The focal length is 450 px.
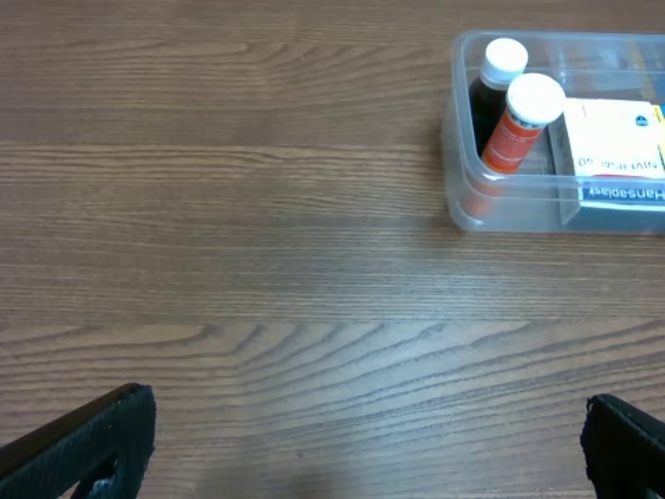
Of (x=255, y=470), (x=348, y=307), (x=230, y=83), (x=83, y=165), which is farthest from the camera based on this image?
(x=230, y=83)

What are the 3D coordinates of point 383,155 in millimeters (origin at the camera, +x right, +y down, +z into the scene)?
(46, -84, 403)

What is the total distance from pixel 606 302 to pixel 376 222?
0.199m

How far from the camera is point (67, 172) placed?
400 millimetres

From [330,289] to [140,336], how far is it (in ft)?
0.477

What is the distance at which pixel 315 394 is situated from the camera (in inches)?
12.87

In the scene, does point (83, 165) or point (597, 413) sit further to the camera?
point (83, 165)

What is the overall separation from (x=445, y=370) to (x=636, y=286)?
0.591 feet

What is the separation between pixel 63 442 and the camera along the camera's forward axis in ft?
0.235

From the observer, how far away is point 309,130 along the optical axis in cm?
41.3

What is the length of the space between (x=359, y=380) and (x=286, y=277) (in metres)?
0.098

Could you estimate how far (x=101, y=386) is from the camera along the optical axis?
1.091 feet

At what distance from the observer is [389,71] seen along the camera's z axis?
43.9cm

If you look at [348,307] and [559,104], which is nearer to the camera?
[559,104]

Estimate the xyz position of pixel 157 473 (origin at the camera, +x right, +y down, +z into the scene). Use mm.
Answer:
(-117, 151, 310)

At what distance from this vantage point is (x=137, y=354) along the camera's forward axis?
340 mm

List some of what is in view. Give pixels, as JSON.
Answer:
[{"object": "dark bottle", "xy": [498, 83]}, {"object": "tub", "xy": [456, 153]}]

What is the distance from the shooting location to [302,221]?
37.9 cm
